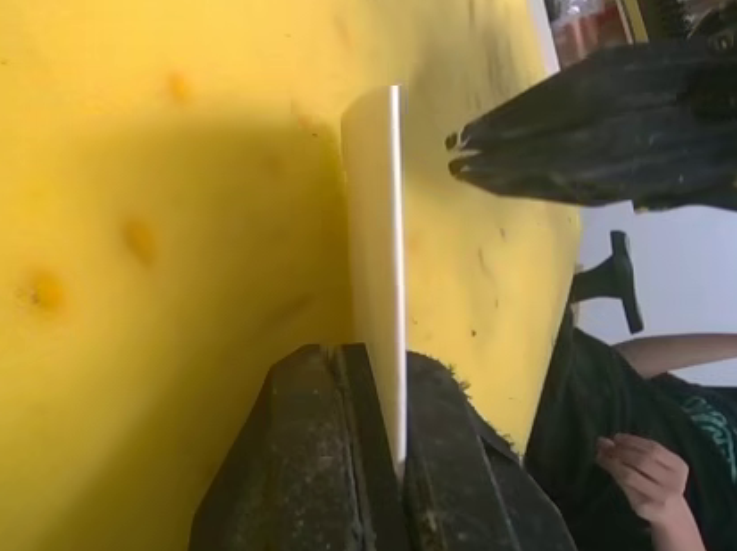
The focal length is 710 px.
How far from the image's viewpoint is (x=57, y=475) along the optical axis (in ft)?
0.210

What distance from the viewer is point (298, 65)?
120 millimetres

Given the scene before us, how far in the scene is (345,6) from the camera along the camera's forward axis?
0.145 metres

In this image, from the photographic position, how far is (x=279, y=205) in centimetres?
10.6

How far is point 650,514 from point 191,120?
0.997m

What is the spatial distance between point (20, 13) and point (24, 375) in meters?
0.037

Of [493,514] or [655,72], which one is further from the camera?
[655,72]

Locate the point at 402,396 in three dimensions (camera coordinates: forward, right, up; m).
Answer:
(0.071, 0.003, -0.012)

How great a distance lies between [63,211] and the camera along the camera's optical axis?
7.1cm

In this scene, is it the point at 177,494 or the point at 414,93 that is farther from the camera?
the point at 414,93

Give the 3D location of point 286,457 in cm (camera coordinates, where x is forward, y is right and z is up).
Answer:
(6.7, -0.8, -1.8)

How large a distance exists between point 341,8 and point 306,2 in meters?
0.018

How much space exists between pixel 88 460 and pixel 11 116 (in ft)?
0.115

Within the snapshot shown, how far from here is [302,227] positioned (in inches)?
4.36

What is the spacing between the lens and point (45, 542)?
0.062m

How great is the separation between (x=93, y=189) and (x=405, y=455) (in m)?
0.043

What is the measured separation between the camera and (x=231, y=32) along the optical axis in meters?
0.103

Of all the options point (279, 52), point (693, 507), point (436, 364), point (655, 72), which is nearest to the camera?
point (436, 364)

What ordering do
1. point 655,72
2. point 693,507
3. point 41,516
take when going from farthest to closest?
point 693,507 > point 655,72 > point 41,516

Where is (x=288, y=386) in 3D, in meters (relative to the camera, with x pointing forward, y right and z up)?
(0.080, -0.009, -0.013)

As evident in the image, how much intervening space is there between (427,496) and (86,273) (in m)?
0.041

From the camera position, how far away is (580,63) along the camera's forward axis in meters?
0.151

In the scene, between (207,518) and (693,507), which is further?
(693,507)
